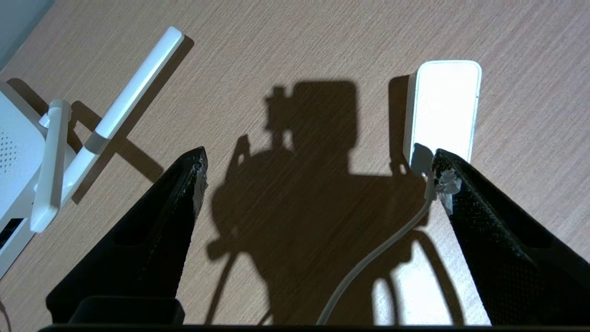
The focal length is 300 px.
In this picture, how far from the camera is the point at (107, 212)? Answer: Maybe 237 mm.
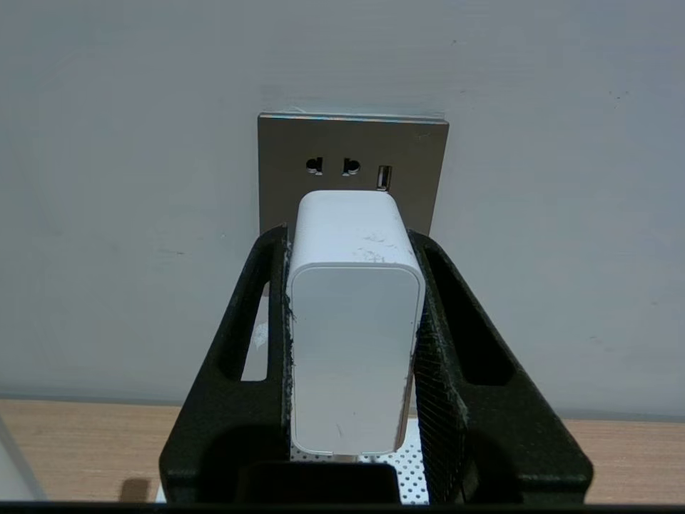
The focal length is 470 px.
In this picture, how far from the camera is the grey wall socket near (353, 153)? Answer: Maybe 203 mm.
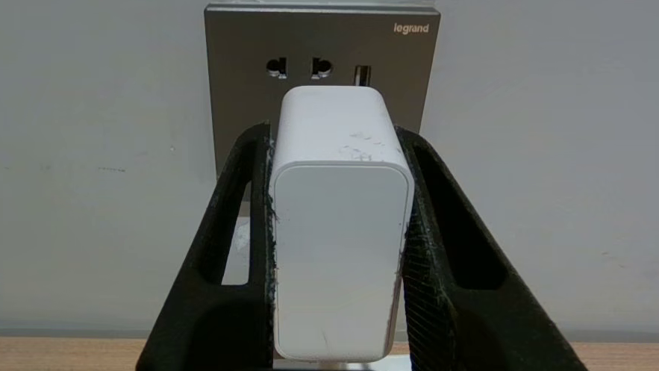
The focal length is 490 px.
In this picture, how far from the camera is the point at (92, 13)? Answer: Maybe 159 mm.
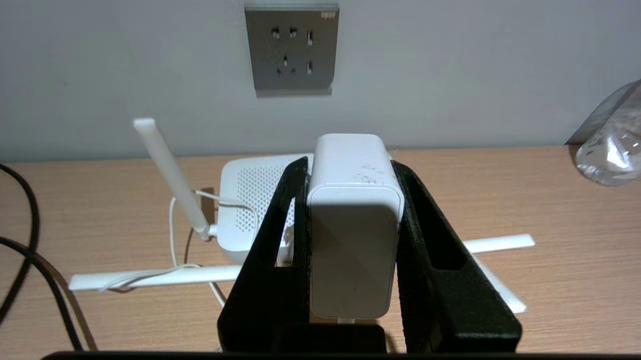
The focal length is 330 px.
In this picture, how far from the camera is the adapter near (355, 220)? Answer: Maybe 90 mm.
